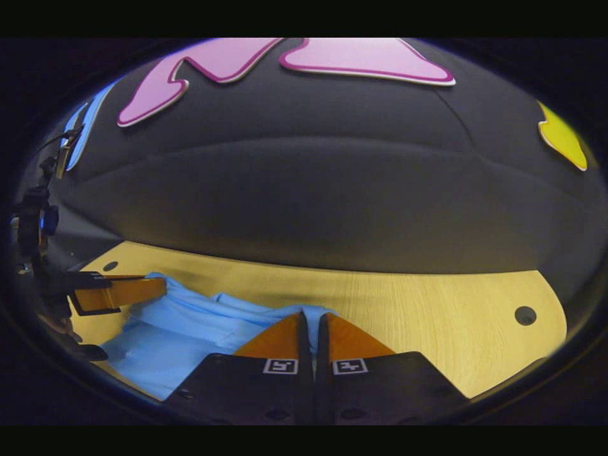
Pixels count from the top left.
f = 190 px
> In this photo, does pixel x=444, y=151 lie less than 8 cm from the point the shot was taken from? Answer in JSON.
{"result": false}
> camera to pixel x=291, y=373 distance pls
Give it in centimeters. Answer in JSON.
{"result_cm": 5.5}
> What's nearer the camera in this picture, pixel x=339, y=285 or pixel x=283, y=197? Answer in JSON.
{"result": "pixel x=283, y=197"}
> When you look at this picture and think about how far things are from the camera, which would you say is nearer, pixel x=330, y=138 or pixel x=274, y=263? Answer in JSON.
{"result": "pixel x=330, y=138"}
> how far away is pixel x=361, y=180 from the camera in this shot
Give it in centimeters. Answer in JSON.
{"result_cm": 18.8}
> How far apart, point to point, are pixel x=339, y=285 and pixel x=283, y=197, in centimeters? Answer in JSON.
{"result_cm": 17.2}
